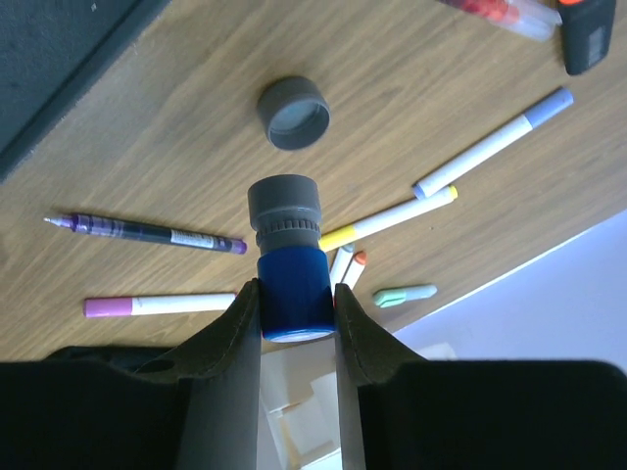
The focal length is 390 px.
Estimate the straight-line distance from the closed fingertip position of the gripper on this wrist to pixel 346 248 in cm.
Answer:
19.0

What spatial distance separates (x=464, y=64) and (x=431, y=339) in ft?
2.148

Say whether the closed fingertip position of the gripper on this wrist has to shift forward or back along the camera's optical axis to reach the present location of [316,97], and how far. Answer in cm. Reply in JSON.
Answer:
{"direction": "forward", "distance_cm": 2.7}

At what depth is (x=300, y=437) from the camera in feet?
1.586

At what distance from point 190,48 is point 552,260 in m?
0.741

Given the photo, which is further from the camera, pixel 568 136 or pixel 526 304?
pixel 526 304

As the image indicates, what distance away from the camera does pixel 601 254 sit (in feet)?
2.181

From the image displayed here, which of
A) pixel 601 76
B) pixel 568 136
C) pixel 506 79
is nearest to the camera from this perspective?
pixel 506 79

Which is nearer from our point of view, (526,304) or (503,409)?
(503,409)

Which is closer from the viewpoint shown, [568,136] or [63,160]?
[63,160]

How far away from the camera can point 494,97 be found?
0.803 ft

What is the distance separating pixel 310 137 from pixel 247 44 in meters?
0.053

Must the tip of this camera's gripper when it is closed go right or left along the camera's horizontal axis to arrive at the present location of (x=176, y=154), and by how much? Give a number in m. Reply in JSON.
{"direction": "left", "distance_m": 0.063}

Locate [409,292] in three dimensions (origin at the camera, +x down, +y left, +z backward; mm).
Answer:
(75, -127, -523)

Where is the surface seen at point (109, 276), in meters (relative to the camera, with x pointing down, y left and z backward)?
(0.026, 0.137, -0.253)

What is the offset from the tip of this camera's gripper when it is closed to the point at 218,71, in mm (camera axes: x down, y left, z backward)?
(-89, 35, -12)

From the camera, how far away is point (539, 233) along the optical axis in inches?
21.83

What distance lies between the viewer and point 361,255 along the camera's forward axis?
369mm

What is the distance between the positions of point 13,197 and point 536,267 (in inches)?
30.30

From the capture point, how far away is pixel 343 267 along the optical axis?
362mm

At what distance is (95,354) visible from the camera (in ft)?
1.059

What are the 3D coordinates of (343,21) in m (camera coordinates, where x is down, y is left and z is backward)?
(-0.092, -0.012, -0.162)

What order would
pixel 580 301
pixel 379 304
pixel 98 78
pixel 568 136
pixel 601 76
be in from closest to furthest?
pixel 98 78 < pixel 601 76 < pixel 568 136 < pixel 379 304 < pixel 580 301

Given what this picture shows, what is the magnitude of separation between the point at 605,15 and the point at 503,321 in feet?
2.034

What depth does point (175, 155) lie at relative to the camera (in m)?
0.190

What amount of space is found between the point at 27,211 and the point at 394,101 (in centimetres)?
19.6

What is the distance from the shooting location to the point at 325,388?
43.5cm
